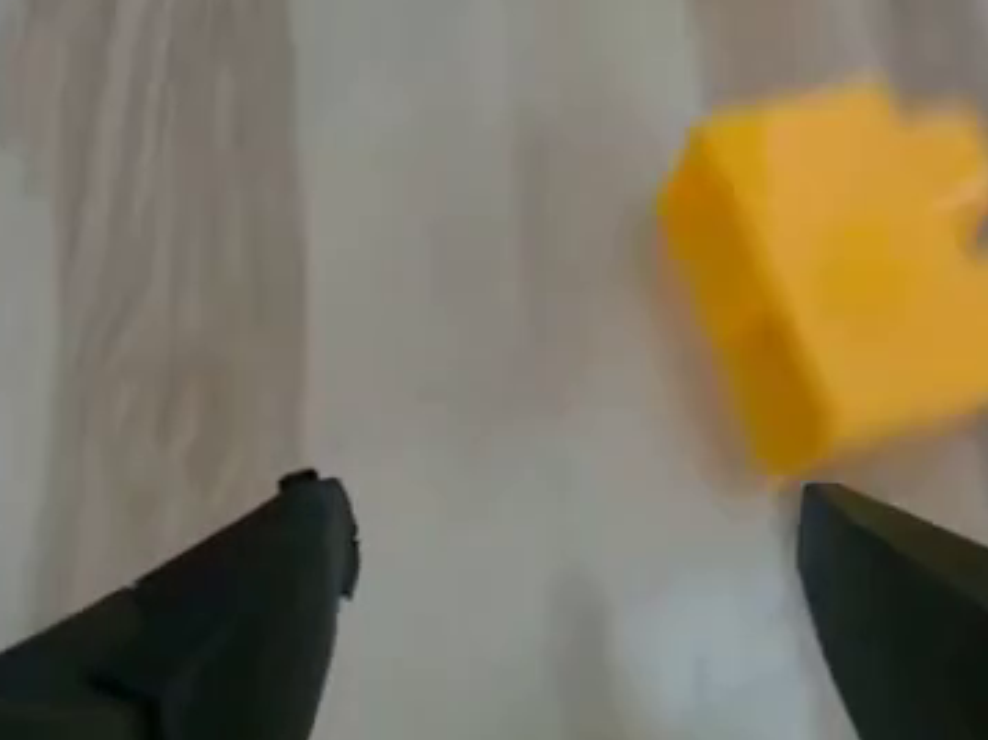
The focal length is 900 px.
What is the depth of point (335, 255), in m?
0.179
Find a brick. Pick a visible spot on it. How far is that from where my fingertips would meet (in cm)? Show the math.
Where the fingertips would meet: at (581, 516), depth ≈ 10.9 cm
Brick: at (856, 274), depth ≈ 15.2 cm
Forward = object depth − fingertip depth = 15.2 − 10.9 = 4.3 cm
Right of the fingertips ≈ 5.1 cm
Down from the fingertips ≈ -3.3 cm
Distance = √(forward² + right² + down²) = √(4.3² + 5.1² + (-3.3)²) = 7.4 cm
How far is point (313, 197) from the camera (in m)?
0.183
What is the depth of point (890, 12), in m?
0.214
